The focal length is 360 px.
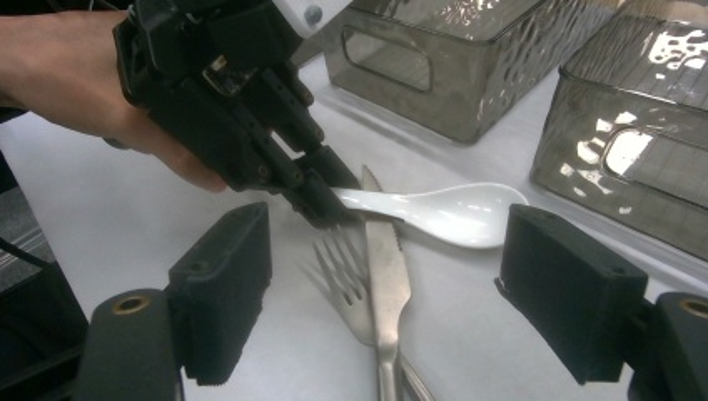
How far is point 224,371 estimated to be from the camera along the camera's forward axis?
0.07 m

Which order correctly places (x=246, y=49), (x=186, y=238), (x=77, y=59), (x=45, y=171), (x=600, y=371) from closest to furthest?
(x=600, y=371) < (x=246, y=49) < (x=77, y=59) < (x=186, y=238) < (x=45, y=171)

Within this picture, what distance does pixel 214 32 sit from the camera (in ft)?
0.44

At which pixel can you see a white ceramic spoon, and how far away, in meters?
[455,211], 0.210 meters

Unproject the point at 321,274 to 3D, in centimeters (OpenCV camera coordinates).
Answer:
(-1.8, 4.2, 20.6)

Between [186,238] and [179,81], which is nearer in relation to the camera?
[179,81]

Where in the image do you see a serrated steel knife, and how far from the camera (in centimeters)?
(384,284), 18.1 centimeters

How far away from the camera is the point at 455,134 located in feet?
0.84

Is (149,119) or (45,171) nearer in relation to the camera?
(149,119)

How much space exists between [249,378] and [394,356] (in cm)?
7.1

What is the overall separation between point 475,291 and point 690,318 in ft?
0.43

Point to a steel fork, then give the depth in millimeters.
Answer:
(341, 273), 202 millimeters

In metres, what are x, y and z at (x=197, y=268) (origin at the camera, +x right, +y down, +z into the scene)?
(-0.030, 0.013, 0.069)

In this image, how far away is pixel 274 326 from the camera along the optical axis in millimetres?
188

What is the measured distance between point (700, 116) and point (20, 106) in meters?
0.30

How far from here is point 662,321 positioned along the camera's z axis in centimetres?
6.2

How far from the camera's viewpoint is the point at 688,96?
263mm

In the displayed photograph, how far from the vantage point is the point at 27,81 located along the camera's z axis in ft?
0.53

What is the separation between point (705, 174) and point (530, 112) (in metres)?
0.13

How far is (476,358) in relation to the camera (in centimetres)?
16.7
